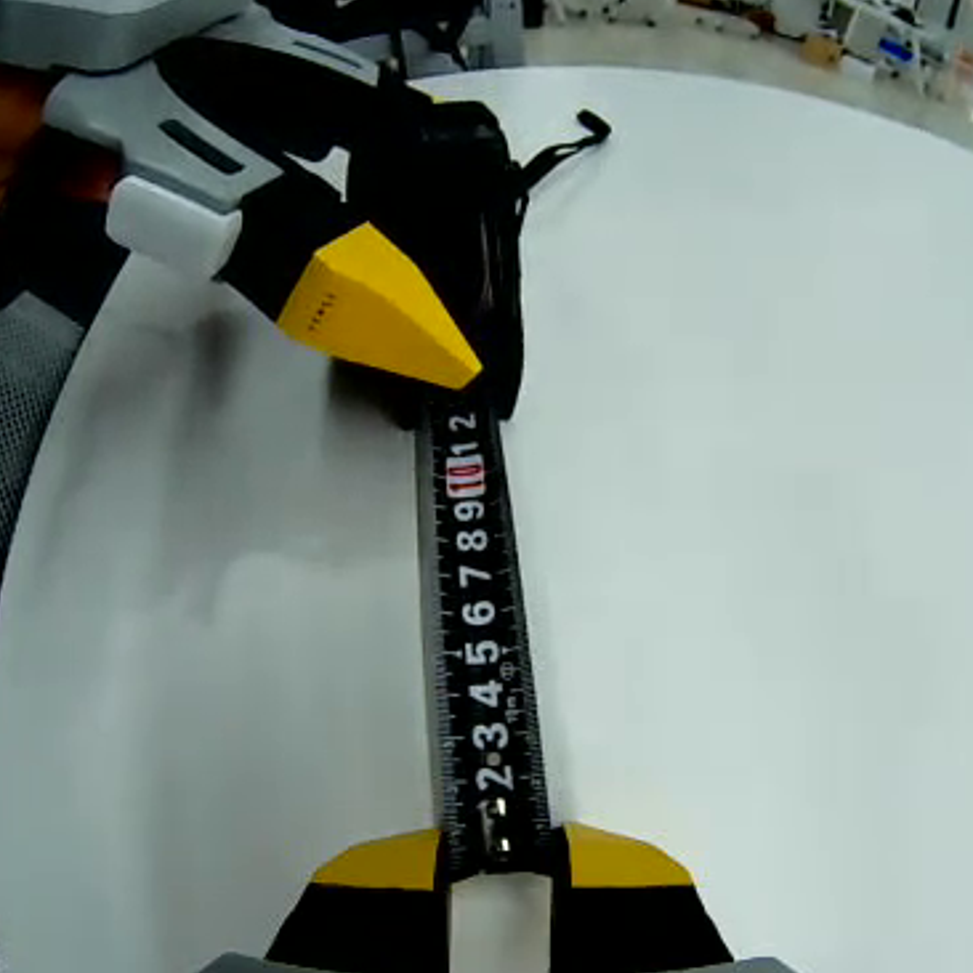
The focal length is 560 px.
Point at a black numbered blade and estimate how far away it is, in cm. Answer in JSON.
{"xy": [493, 804], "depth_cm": 11.0}
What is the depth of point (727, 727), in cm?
13.4
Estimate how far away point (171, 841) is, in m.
0.13
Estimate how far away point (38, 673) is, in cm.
14.6
